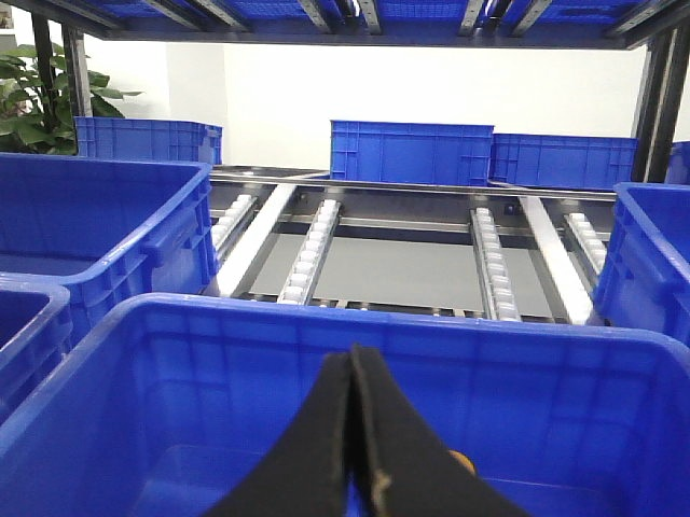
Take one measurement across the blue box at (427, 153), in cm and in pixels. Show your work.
Physical size ≈ 38.5 cm
Endpoints: (332, 150), (489, 156)
Size in the image = √((489 - 332)² + (156 - 150)²) = 157 px
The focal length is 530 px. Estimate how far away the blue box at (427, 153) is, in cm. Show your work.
Distance = focal length · physical size / size in the image = 530 · 38.5 / 157 = 130.0 cm
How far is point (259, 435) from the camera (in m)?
0.468
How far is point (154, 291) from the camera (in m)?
0.568
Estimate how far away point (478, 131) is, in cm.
126.8
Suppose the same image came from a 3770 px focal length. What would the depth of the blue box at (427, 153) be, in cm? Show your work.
Distance = focal length · physical size / size in the image = 3770 · 38.5 / 157 = 924.5 cm
